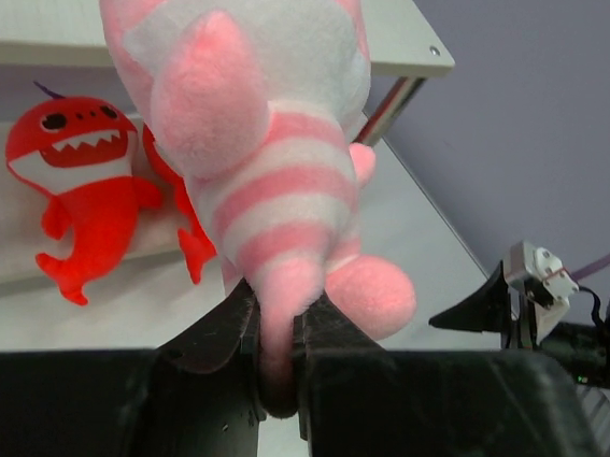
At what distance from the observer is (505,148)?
0.731m

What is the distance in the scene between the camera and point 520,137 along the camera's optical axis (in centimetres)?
70.5

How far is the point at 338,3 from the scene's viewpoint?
13.5 centimetres

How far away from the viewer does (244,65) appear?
11.6 cm

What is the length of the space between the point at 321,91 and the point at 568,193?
0.681 metres

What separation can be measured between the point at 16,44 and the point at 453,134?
726 millimetres

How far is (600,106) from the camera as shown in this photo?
0.606 metres

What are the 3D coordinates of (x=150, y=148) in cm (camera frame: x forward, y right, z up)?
(47.9, -17.8, 9.1)

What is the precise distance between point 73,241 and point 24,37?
25.5 cm

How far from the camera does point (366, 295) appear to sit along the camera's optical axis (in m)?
0.145

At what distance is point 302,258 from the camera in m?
0.116

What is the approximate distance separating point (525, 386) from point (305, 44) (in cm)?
12.1

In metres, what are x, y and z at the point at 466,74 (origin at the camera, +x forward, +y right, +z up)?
(0.740, 0.285, 0.272)

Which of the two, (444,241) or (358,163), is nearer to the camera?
(358,163)

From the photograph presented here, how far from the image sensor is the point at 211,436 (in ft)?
0.188

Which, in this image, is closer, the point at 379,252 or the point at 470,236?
the point at 379,252

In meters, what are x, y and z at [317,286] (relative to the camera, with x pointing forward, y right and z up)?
(0.113, 0.003, -0.016)

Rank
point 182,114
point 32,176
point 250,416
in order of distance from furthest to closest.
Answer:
point 32,176, point 182,114, point 250,416

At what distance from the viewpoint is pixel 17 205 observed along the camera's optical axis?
0.449 meters

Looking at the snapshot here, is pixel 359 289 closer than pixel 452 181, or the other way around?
pixel 359 289

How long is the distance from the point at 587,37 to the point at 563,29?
3.6cm

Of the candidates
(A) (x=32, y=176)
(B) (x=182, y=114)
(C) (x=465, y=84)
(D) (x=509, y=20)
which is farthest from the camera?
(C) (x=465, y=84)

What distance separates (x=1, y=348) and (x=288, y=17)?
1.575ft
